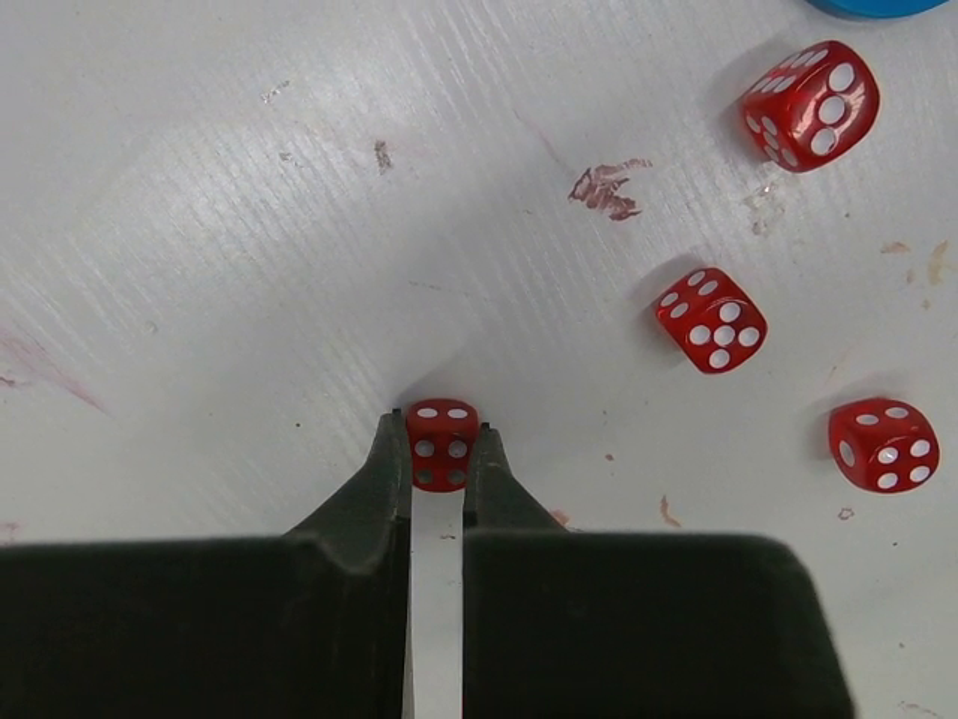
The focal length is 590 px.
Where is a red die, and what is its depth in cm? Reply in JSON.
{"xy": [445, 444], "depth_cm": 14.5}
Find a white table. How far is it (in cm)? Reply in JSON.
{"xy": [226, 225], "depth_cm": 13.1}
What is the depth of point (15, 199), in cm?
12.8
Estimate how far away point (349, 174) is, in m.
0.127
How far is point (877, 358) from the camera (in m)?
0.146
